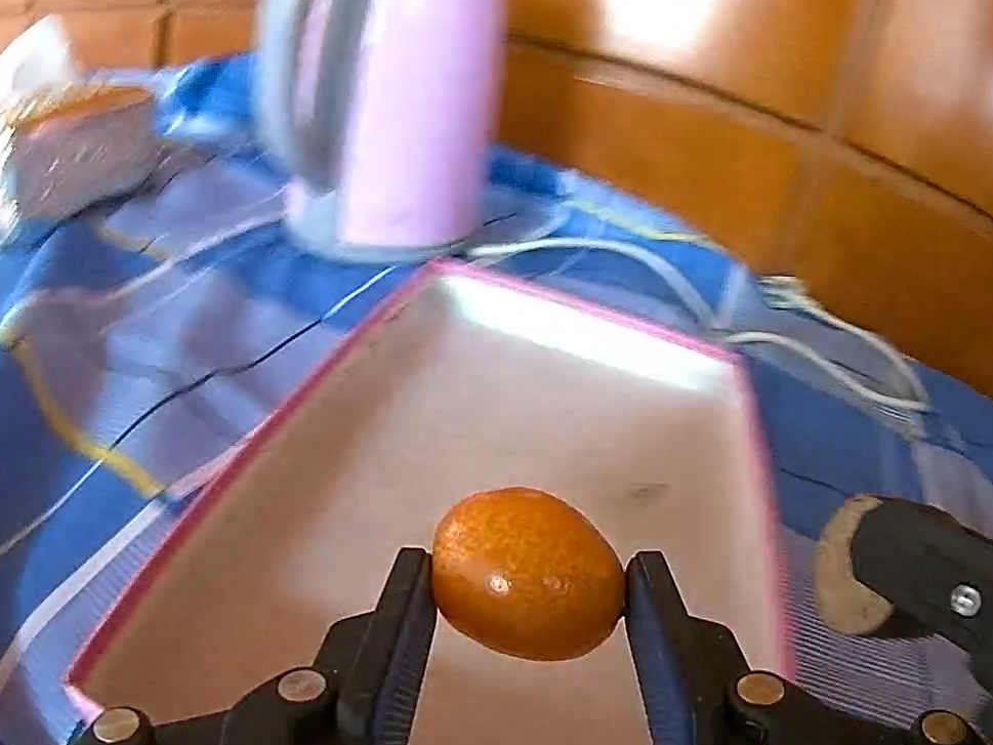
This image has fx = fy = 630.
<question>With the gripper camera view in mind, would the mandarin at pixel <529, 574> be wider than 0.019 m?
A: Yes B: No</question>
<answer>A</answer>
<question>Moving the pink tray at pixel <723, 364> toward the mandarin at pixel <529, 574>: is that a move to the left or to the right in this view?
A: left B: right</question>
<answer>A</answer>
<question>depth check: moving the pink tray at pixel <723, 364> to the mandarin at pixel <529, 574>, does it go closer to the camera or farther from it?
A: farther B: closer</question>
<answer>B</answer>
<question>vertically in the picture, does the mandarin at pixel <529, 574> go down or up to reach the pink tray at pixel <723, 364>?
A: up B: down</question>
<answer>A</answer>
